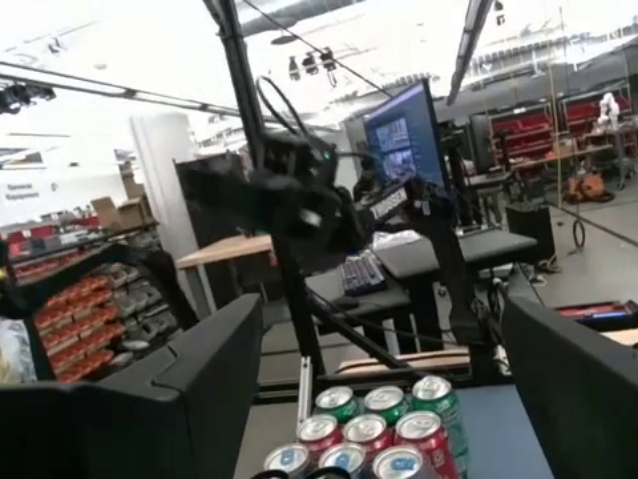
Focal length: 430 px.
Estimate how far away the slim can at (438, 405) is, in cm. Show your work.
True span ≈ 11.3 cm
Edge pixels: (420, 379), (468, 448)
Apparent span = √((468 − 420)² + (448 − 379)²) = 84 px
Depth = focal length × true span ÷ apparent span = 430 × 11.3 ÷ 84 = 57.8 cm
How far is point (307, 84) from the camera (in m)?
4.825
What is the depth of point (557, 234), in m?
5.019
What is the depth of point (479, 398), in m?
0.837
